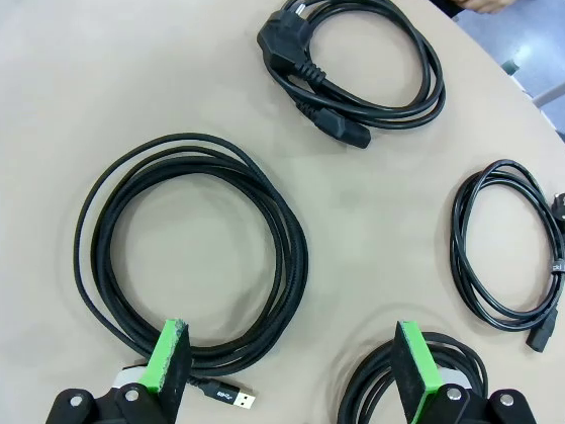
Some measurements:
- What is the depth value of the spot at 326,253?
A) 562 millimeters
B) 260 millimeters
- B)
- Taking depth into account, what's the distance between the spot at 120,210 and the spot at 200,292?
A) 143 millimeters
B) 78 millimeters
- B)
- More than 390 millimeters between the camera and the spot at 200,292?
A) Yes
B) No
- B)
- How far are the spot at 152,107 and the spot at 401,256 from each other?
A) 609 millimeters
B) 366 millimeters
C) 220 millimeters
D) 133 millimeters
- C)
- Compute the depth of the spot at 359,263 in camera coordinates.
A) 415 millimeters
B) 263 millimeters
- B)
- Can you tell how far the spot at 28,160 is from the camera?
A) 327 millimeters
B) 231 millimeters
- B)
